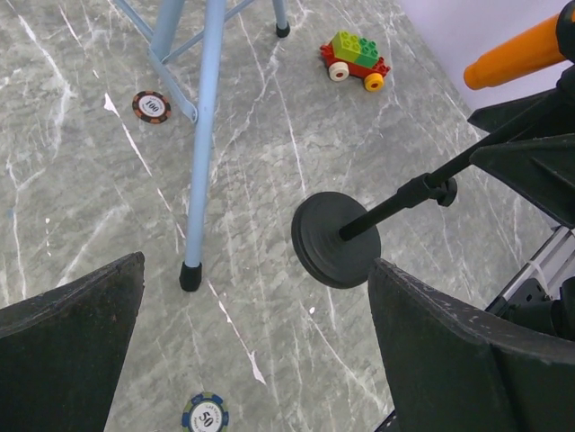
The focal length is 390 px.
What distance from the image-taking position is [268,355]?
0.37 m

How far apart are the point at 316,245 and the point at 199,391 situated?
0.607 feet

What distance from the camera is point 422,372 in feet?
0.32

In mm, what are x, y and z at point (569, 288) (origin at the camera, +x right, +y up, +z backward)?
(328, -84, -462)

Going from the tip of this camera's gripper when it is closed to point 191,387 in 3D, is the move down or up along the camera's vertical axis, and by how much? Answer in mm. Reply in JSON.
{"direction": "down", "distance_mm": 127}

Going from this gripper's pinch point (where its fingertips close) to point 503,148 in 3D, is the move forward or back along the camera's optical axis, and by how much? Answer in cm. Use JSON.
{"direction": "forward", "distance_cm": 12.0}

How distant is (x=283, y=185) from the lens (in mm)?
450

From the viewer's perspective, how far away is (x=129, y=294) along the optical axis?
132mm

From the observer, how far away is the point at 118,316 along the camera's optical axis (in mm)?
122

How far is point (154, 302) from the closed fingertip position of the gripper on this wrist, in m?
0.22

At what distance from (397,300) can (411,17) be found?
2.632 ft

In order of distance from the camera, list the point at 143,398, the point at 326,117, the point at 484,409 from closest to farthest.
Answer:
1. the point at 484,409
2. the point at 143,398
3. the point at 326,117

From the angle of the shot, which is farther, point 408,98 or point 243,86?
point 408,98

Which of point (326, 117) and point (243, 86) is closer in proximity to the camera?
point (243, 86)

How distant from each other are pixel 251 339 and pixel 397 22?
632mm

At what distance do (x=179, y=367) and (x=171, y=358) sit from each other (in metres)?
0.01

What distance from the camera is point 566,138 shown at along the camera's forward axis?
25.1 centimetres

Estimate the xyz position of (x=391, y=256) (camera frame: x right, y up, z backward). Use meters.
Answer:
(0.129, -0.050, -0.488)

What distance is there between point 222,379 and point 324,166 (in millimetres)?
277

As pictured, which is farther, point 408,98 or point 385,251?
point 408,98

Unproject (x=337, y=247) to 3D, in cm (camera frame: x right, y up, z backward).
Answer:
(5.5, -3.5, -43.2)

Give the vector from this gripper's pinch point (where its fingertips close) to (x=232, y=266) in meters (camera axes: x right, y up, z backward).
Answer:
(-0.042, -0.032, -0.234)

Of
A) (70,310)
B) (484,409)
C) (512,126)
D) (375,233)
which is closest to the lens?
(484,409)

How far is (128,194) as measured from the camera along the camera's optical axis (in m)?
0.36

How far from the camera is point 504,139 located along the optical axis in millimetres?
278

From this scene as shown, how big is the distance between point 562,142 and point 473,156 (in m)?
0.05

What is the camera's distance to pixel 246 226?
0.41 meters
